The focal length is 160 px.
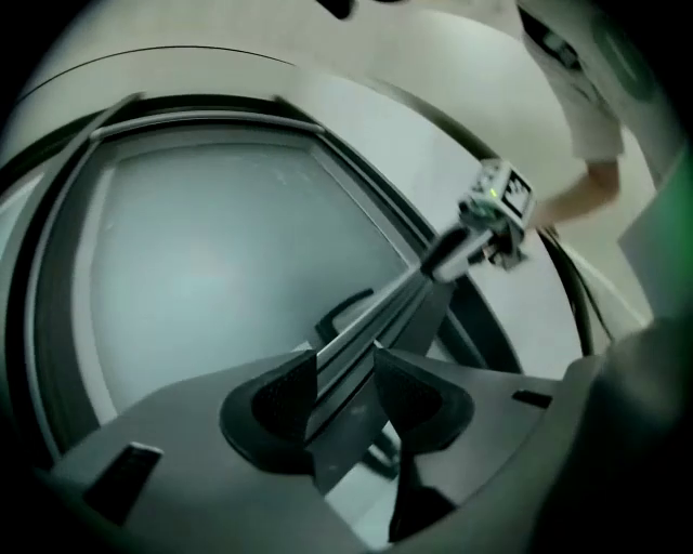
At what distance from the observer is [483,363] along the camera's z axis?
44.2cm

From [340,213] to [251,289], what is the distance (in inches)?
13.28

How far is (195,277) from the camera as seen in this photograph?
20.2 cm

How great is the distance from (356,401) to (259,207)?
41.2 centimetres

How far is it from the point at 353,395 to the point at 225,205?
0.421 metres

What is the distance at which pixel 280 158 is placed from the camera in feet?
1.625

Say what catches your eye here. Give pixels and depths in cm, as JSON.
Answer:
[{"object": "bar", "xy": [364, 331], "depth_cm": 21.4}]

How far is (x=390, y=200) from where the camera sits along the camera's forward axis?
0.493 metres

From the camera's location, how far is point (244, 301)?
8.91 inches

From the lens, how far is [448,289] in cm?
38.0

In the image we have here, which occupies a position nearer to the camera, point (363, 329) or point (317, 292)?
point (363, 329)

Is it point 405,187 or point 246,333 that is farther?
point 405,187

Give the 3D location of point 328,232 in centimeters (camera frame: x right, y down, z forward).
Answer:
(-4.7, -10.9, 40.1)

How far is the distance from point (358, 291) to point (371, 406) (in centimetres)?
21.9

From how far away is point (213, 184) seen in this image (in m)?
0.302

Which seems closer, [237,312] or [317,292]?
[237,312]

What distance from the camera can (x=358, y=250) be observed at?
42.0cm

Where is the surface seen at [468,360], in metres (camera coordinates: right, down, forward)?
(0.426, 0.303, 0.461)
